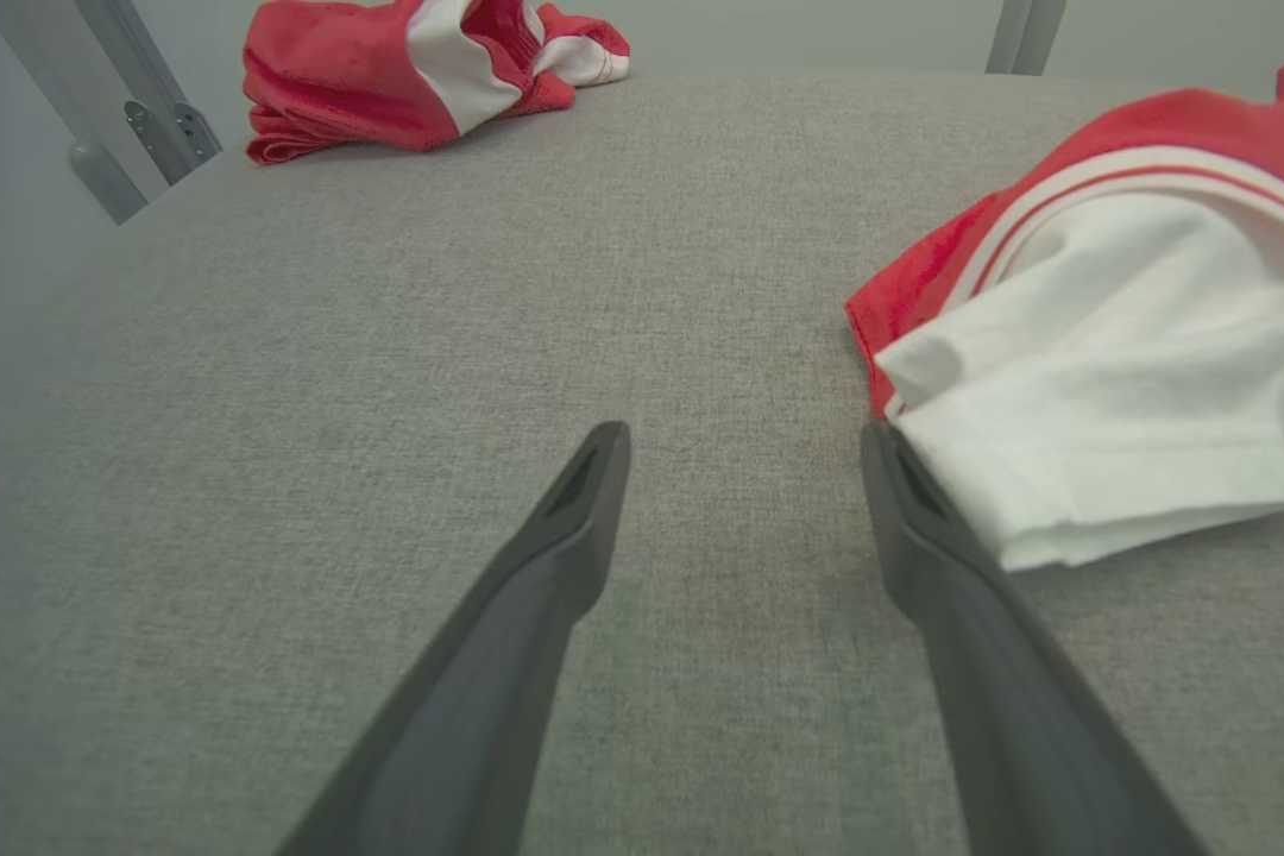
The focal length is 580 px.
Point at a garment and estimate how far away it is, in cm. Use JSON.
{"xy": [397, 73], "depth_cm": 23.2}
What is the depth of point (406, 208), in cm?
23.0
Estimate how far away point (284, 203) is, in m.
0.24
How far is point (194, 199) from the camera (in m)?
0.25
